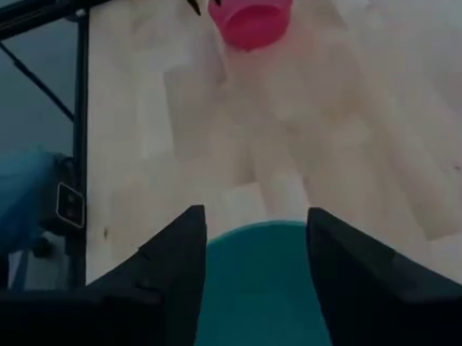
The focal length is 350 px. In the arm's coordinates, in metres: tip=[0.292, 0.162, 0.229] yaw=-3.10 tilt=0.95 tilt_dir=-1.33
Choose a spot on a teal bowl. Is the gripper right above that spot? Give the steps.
Teal bowl: at (256, 284)
Spot straight below the gripper: (304, 327)
Gap right in the image ≈ -0.022 m
Gap up in the image ≈ 0.012 m
Image right, in the arm's axes = (cos(yaw), sin(yaw)) = (cos(-3.10), sin(-3.10)) = (-0.999, -0.042)
Image up, in the arm's axes = (-sin(yaw), cos(yaw)) = (0.042, -0.999)
Move = gap right × image right + gap up × image up = -0.022 × (-0.999, -0.042) + 0.012 × (0.042, -0.999) = (0.022, -0.011) m
Target = tip + move = (0.292, 0.162) + (0.022, -0.011) = (0.314, 0.151) m
Distance to move = √(0.022² + (-0.011)²) = 0.025 m
Lined up (within 0.02 m)? 0.025 ≥ 0.02, so no
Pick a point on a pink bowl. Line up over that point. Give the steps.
Pink bowl: at (251, 16)
Spot straight below the gripper: (304, 327)
Gap right in the image ≈ -0.021 m
Gap up in the image ≈ 0.394 m
Image right, in the arm's axes = (cos(yaw), sin(yaw)) = (cos(-3.10), sin(-3.10)) = (-0.999, -0.042)
Image up, in the arm's axes = (-sin(yaw), cos(yaw)) = (0.042, -0.999)
Move = gap right × image right + gap up × image up = -0.021 × (-0.999, -0.042) + 0.394 × (0.042, -0.999) = (0.038, -0.393) m
Target = tip + move = (0.292, 0.162) + (0.038, -0.393) = (0.330, -0.231) m
Distance to move = √(0.038² + (-0.393)²) = 0.395 m
Lined up to begin with (within 0.02 m)? 0.395 ≥ 0.02, so no
